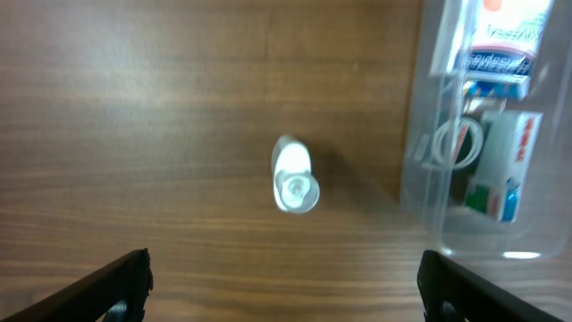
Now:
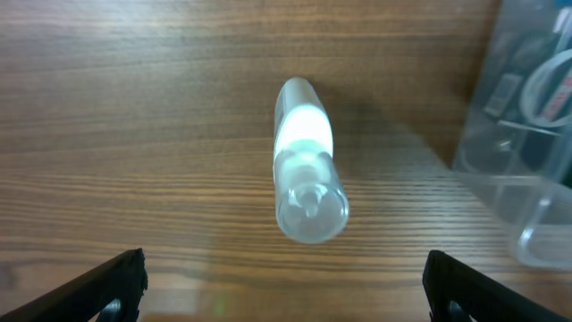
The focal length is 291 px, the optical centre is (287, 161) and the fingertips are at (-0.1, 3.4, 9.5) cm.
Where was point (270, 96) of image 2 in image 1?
[267, 148]
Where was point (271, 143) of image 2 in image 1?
[269, 177]
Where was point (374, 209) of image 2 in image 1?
[346, 237]
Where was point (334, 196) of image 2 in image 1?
[314, 188]
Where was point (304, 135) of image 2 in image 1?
[293, 163]
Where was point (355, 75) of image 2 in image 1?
[326, 134]
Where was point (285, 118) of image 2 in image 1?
[281, 151]
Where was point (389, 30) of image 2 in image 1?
[346, 108]
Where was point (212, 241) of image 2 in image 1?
[216, 266]
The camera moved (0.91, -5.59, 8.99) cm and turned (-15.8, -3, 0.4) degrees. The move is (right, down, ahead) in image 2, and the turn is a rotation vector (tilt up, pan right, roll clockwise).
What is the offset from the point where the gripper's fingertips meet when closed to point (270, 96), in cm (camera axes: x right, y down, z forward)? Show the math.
Match in image 1: (267, 148)
Lens distortion: small
Corrected for the turn = (267, 148) rotated by (15.8, 3, -0.4) degrees = (281, 65)
Disparity in y = 65 - 96 = -31 px
Pixels from centre = 65 - 161 = -96 px
Depth = (focal length × move down - pixels from centre × move ahead) / disparity = (291 × (-5.59) - (-96) × 8.99) / (-31) = (-1626.69 - (-863.04)) / (-31) = -763.65 / (-31) = 24.6 cm
Right of the camera = (x - centre x) × depth / focal length = (270 - 287) × 24.6 / 291 = -1.4 cm
Down from the camera = (y - centre y) × depth / focal length = (96 - 161) × 24.6 / 291 = -5.5 cm
From the fingertips = (right, down, depth) - fingertips = (-1.4, -5.5, 24.6) - (-0.1, 3.4, 9.5) = (-1.3, -8.9, 15.1) cm
If I closed now, would that point be between the fingertips? no
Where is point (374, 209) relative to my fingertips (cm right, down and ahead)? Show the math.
Match in image 1: (346, 237)
Lens distortion: small
Corrected for the turn = (346, 237) rotated by (15.8, 3, -0.4) degrees = (360, 155)
Disparity in y = 155 - 209 = -54 px
Pixels from centre = 155 - 161 = -6 px
Depth = (focal length × move down - pixels from centre × move ahead) / disparity = (291 × (-5.59) - (-6) × 8.99) / (-54) = (-1626.69 - (-53.94)) / (-54) = -1572.75 / (-54) = 29.1 cm
Right of the camera = (x - centre x) × depth / focal length = (374 - 287) × 29.1 / 291 = 8.7 cm
Down from the camera = (y - centre y) × depth / focal length = (209 - 161) × 29.1 / 291 = 4.8 cm
From the fingertips = (right, down, depth) - fingertips = (8.7, 4.8, 29.1) - (-0.1, 3.4, 9.5) = (8.8, 1.4, 19.6) cm
If I closed now, would that point be between the fingertips? no
